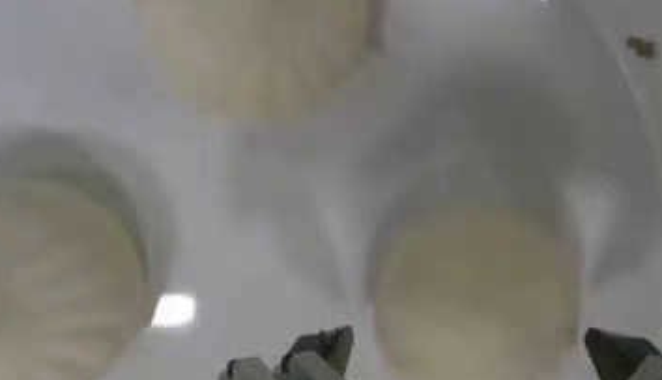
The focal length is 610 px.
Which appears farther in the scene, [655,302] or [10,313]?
[655,302]

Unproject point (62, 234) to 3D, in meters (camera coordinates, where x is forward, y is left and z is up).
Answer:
(0.220, 0.086, -0.015)

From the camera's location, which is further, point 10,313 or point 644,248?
point 644,248

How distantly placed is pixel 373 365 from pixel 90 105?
0.472ft

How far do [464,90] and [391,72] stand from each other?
0.030 m

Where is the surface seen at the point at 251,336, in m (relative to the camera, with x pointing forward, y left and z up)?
(0.246, 0.029, -0.056)

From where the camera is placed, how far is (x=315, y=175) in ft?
0.805

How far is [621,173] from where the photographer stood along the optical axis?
0.781 feet

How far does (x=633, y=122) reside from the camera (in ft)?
0.772

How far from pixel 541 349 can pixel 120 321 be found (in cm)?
16.0

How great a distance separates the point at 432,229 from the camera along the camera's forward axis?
0.245m

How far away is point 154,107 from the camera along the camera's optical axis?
9.54 inches

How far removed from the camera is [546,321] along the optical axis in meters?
0.243

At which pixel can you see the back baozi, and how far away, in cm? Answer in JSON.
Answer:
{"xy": [474, 296], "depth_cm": 24.2}

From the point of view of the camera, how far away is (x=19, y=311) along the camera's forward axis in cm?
21.2

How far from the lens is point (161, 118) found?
24.3 centimetres

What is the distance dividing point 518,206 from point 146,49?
0.155 meters
